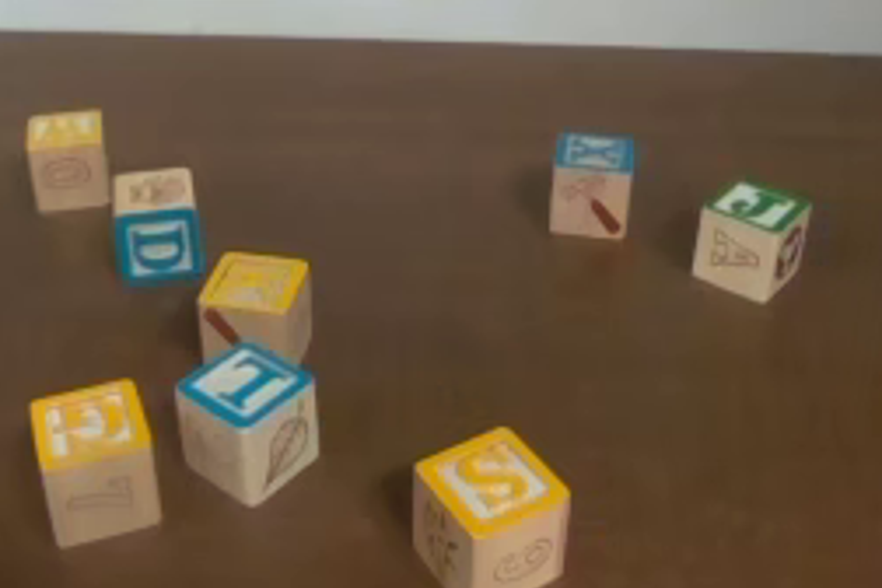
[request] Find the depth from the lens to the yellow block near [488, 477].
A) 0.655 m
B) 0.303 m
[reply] B
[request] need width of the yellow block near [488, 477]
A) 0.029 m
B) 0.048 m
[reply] A
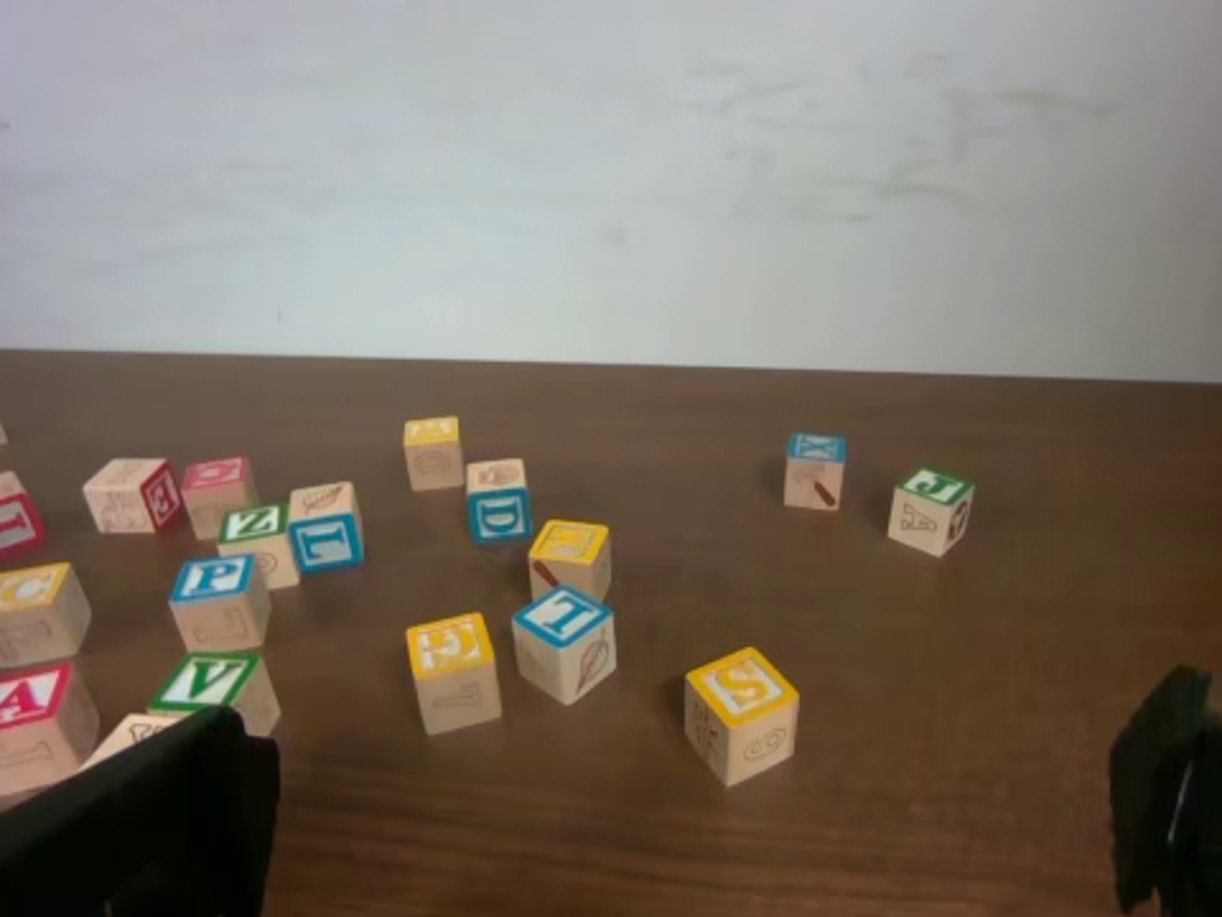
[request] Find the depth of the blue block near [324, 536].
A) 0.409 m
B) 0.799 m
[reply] A
